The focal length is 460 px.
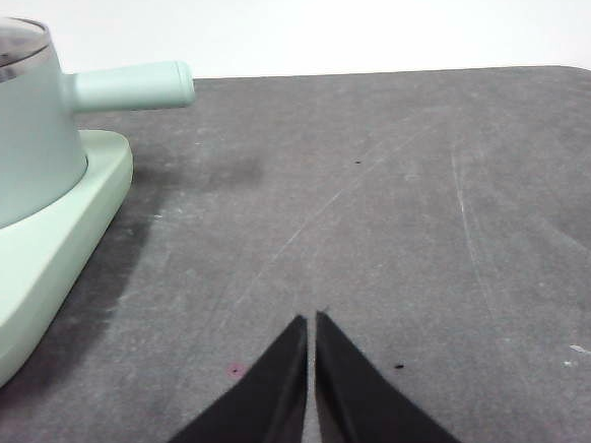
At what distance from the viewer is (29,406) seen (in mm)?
239

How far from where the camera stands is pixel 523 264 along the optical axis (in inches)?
12.39

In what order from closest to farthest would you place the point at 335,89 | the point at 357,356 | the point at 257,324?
the point at 357,356 → the point at 257,324 → the point at 335,89

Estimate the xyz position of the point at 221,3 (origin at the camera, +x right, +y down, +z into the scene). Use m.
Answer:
(-0.102, -0.303, 0.640)

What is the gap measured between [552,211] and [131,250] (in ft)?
1.089

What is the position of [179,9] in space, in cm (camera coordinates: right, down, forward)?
(-16.2, -29.6, 64.5)

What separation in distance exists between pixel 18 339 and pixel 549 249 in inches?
13.18

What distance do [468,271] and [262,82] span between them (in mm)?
462

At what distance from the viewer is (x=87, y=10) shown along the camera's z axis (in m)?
0.648

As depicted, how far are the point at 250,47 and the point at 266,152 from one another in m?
0.270

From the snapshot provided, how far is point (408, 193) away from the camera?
0.399 m

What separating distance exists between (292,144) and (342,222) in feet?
0.507

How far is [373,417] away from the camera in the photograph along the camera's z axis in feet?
0.244

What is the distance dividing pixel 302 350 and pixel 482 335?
0.198 metres

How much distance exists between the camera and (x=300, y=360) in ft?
0.319

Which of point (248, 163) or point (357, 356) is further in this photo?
point (248, 163)

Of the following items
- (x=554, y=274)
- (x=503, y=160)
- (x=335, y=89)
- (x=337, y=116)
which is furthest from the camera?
(x=335, y=89)

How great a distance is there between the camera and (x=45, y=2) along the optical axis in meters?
0.643

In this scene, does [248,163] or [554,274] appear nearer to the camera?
[554,274]

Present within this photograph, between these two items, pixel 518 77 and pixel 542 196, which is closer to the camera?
pixel 542 196

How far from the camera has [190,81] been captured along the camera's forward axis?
31.7 centimetres

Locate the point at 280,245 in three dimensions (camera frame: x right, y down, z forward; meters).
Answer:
(-0.011, 0.018, 0.344)

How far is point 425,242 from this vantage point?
1.117 ft
